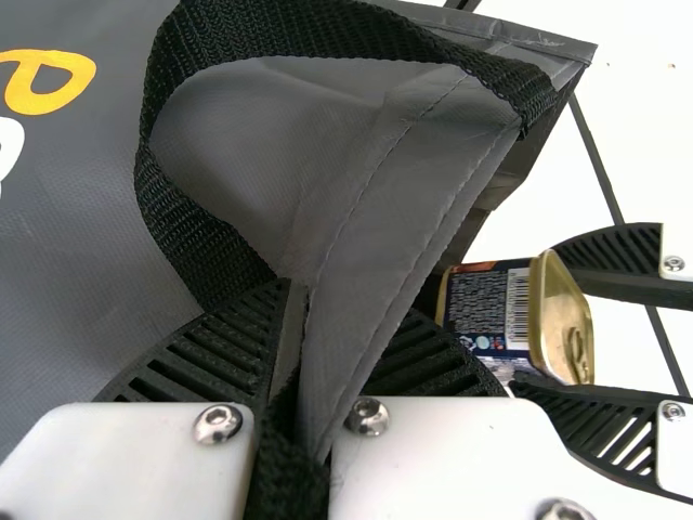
> what is distance of the point at (620, 112) to the camera
53 centimetres.
> Let me know the depth of the point at (661, 105).
55 centimetres.
> Give me the depth of the point at (629, 161).
50 centimetres.
> Please determine how far apart the point at (620, 112) and the point at (640, 89) are.
6 centimetres.
> Tell me the distance from the camera to the point at (571, 17).
56 centimetres.
> Could you work out the distance between the point at (595, 95) and the point at (633, 100)?
6 centimetres.
